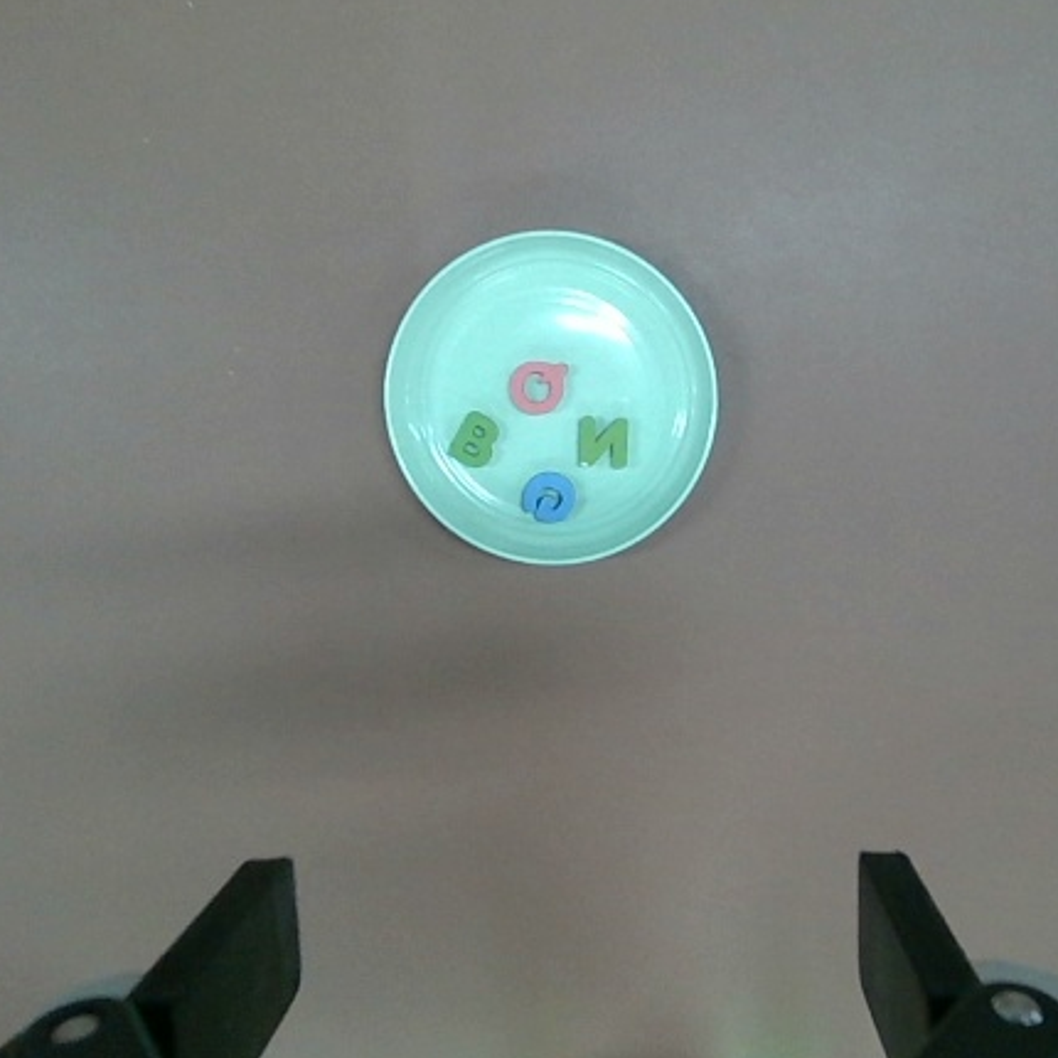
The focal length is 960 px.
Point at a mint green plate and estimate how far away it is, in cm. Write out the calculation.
Pixel: (549, 385)
Edge pixels: (477, 249), (626, 548)
Size in the image = √((626 − 477)² + (548 − 249)²) = 334 px
Real size ≈ 19.8 cm
Depth = focal length × real size ÷ size in the image = 960 × 19.8 ÷ 334 = 56.9 cm
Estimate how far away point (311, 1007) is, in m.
0.67
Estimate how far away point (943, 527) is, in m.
0.61
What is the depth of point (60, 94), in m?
0.55
